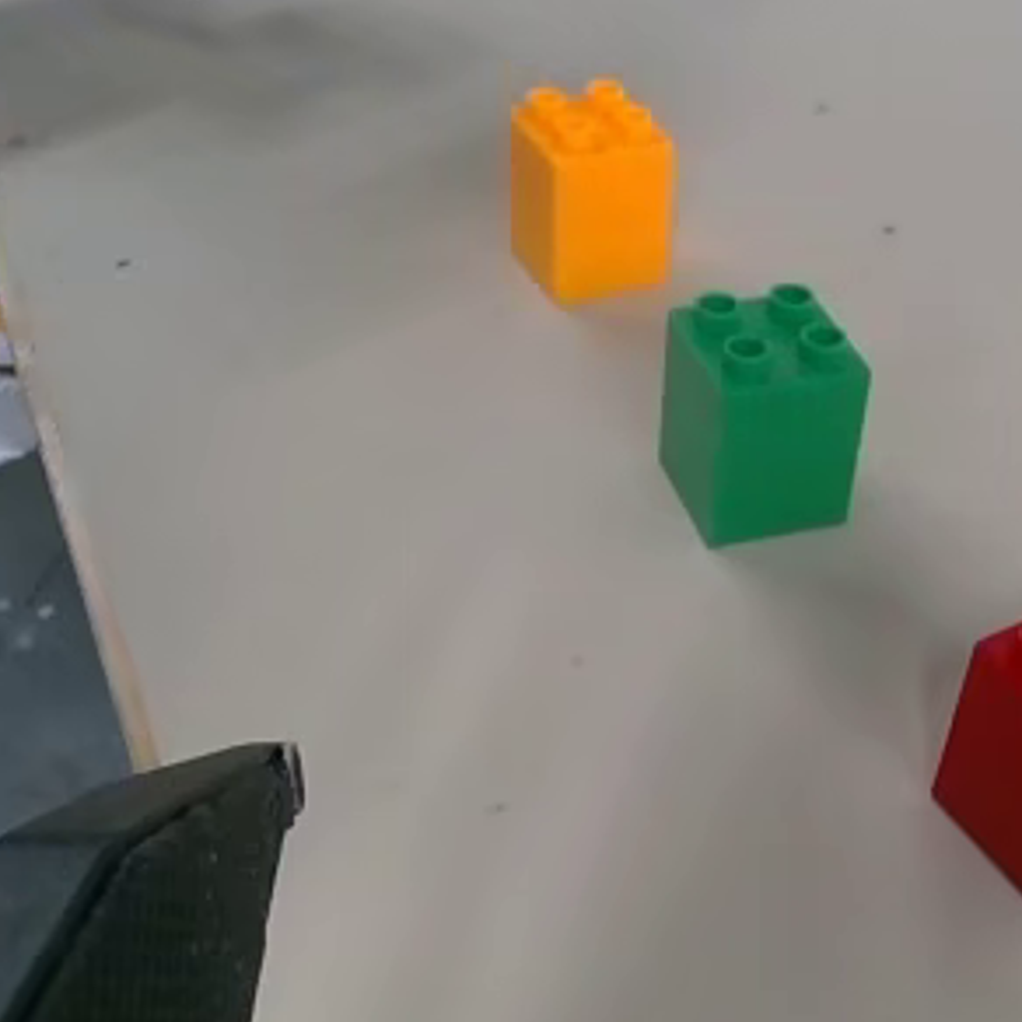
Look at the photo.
from the camera's view, the green cube located at (761, 414) is, relative to the orange cube located at (589, 159), on the right.
Considering only the image's vertical axis, the way the green cube located at (761, 414) lies from the orange cube located at (589, 159) is down.
